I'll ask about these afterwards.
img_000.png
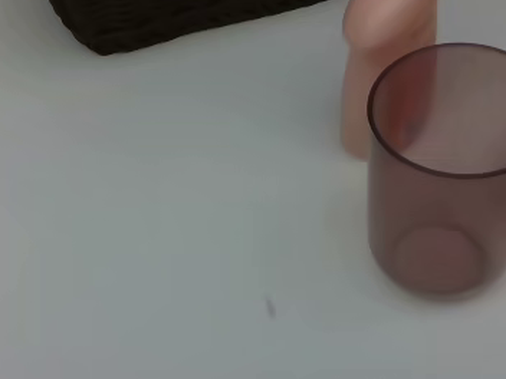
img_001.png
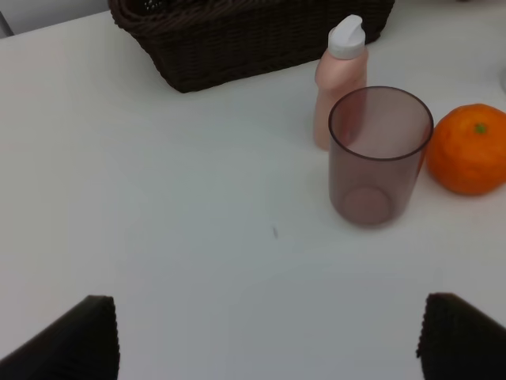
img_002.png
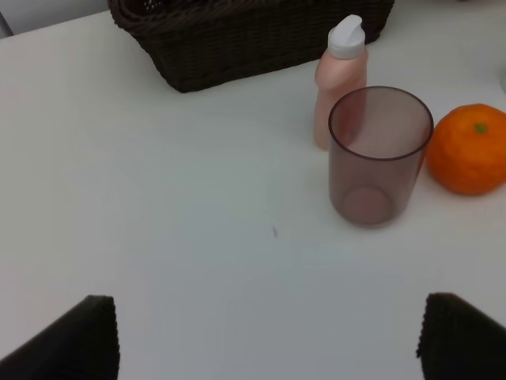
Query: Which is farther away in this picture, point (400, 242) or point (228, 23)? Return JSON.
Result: {"answer": "point (228, 23)"}
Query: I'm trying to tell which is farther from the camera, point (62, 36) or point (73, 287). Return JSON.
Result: {"answer": "point (62, 36)"}
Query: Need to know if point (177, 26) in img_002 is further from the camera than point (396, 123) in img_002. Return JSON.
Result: {"answer": true}
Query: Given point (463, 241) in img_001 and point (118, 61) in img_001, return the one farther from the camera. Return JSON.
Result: {"answer": "point (118, 61) in img_001"}
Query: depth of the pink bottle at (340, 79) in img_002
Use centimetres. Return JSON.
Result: {"answer_cm": 38.8}
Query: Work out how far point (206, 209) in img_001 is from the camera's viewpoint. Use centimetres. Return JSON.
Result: {"answer_cm": 42.0}
